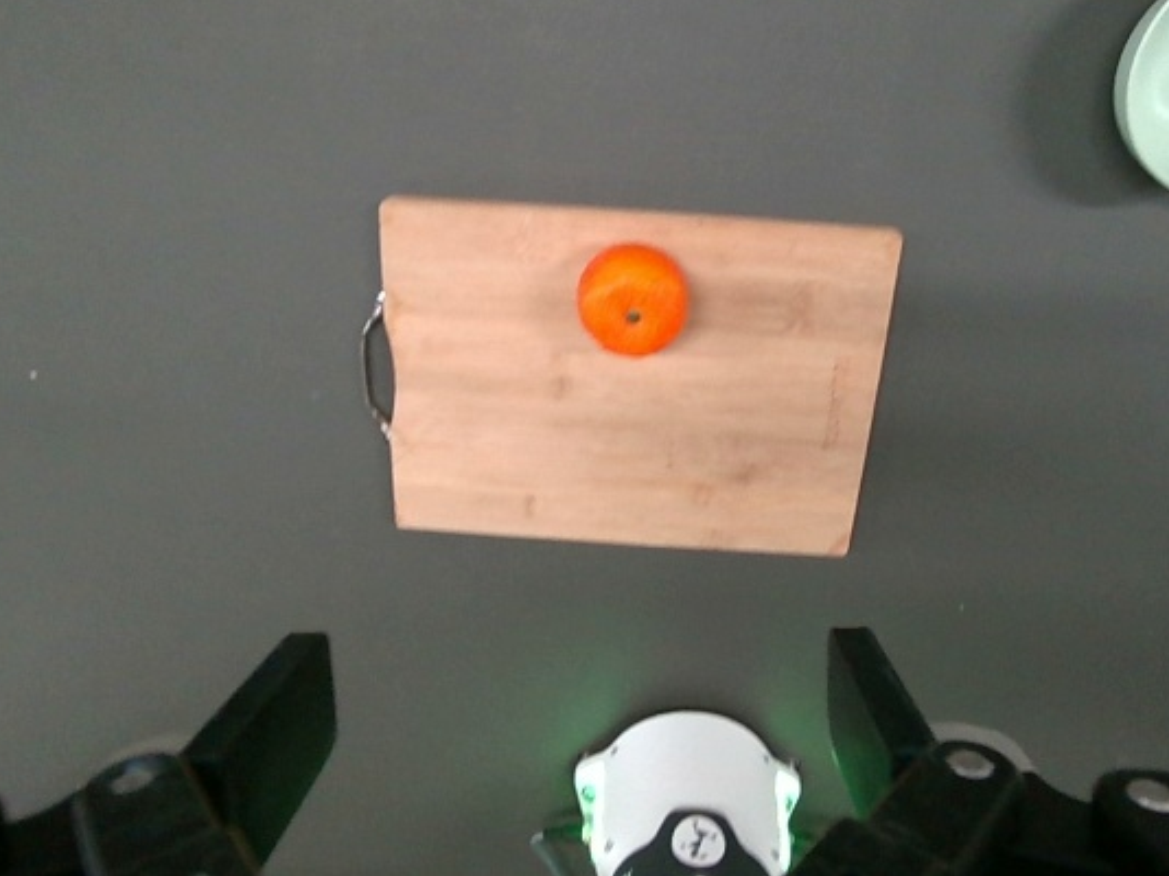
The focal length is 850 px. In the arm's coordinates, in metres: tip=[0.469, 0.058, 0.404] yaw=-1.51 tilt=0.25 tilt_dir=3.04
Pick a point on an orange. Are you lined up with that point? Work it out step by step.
Orange: pixel (633, 290)
Spot straight below the gripper: (642, 274)
Gap right in the image ≈ -0.006 m
Gap up in the image ≈ -0.009 m
Image right, in the arm's axes = (cos(yaw), sin(yaw)) = (cos(-1.51), sin(-1.51)) = (0.061, -0.998)
Image up, in the arm's axes = (-sin(yaw), cos(yaw)) = (0.998, 0.061)
Move = gap right · image right + gap up · image up = -0.006 · (0.061, -0.998) + (-0.009) · (0.998, 0.061) = (-0.009, 0.005) m
Goal = tip + move = (0.469, 0.058) + (-0.009, 0.005) = (0.460, 0.063) m
Length of the move = √((-0.009)² + 0.005²) = 0.010 m
Lined up (within 0.02 m)? 0.010 < 0.02, so yes
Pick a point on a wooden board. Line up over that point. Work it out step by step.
Wooden board: pixel (725, 441)
Spot straight below the gripper: (642, 274)
Gap right in the image ≈ 0.052 m
Gap up in the image ≈ -0.130 m
Image right, in the arm's axes = (cos(yaw), sin(yaw)) = (cos(-1.51), sin(-1.51)) = (0.061, -0.998)
Image up, in the arm's axes = (-sin(yaw), cos(yaw)) = (0.998, 0.061)
Move = gap right · image right + gap up · image up = 0.052 · (0.061, -0.998) + (-0.130) · (0.998, 0.061) = (-0.127, -0.060) m
Goal = tip + move = (0.469, 0.058) + (-0.127, -0.060) = (0.342, -0.002) m
Length of the move = √((-0.127)² + (-0.060)²) = 0.140 m
Lined up to begin with (within 0.02 m)? 0.140 ≥ 0.02, so no
